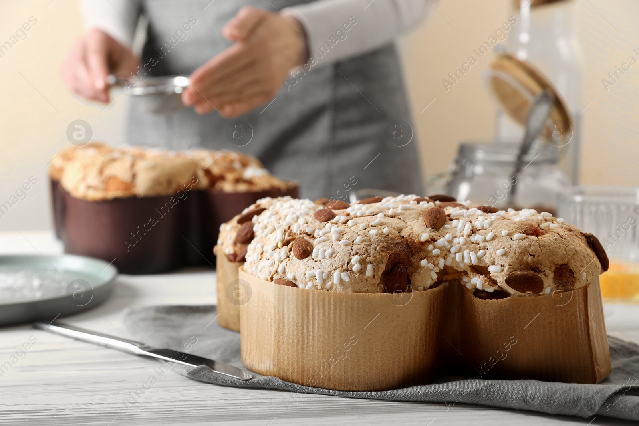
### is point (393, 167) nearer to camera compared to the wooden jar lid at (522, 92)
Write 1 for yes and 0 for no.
0

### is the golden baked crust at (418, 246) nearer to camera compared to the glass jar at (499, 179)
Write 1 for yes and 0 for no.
1

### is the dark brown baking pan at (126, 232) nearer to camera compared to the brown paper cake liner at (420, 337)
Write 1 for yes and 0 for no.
0

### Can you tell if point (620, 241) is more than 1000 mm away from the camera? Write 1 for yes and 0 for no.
0

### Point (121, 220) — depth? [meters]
Estimated at 0.790 m.

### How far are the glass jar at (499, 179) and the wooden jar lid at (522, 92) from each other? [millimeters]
I'd say 90 mm.

